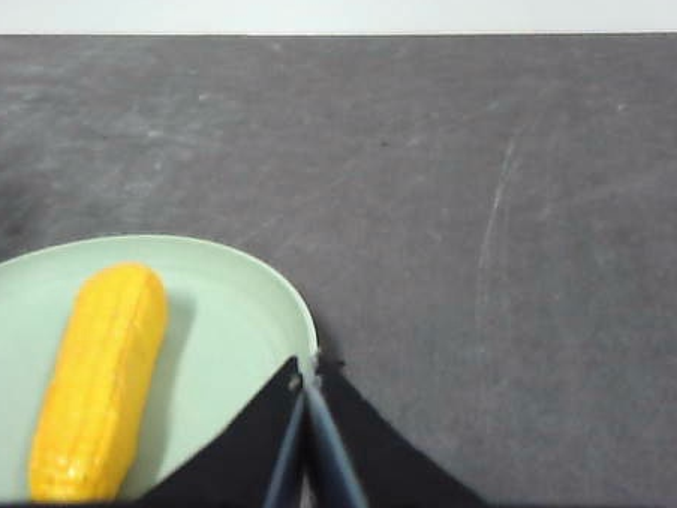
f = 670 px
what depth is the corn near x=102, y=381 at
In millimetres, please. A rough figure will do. 257 mm
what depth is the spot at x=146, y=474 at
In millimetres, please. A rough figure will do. 263 mm
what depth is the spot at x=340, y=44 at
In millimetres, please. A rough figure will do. 738 mm
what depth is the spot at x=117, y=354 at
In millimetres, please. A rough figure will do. 269 mm
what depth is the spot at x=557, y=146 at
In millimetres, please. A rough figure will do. 503 mm
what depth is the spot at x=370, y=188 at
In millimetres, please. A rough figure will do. 461 mm
